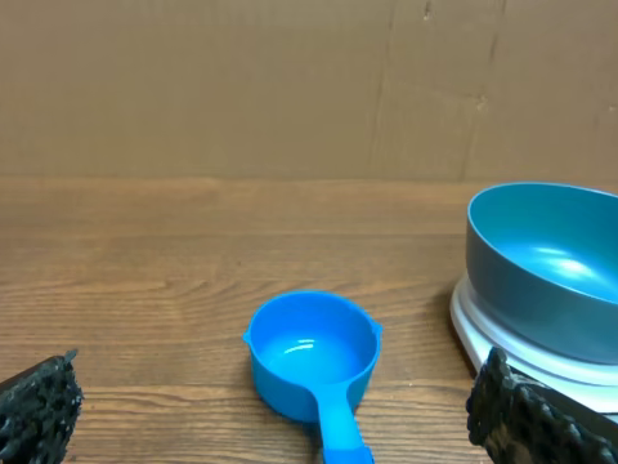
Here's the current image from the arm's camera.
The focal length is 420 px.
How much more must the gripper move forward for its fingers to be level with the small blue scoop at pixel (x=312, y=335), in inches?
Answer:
Around 7.1 in
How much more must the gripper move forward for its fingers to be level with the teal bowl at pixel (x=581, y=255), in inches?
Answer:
Around 9.5 in
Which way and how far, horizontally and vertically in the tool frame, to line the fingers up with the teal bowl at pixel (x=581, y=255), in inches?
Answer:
Right by 10.1 in, down by 4.0 in
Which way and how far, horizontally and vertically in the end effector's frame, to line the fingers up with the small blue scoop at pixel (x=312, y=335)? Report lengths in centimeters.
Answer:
Right by 2.2 cm, down by 13.7 cm
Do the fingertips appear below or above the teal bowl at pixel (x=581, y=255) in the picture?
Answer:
Below
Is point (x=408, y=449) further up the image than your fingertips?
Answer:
No
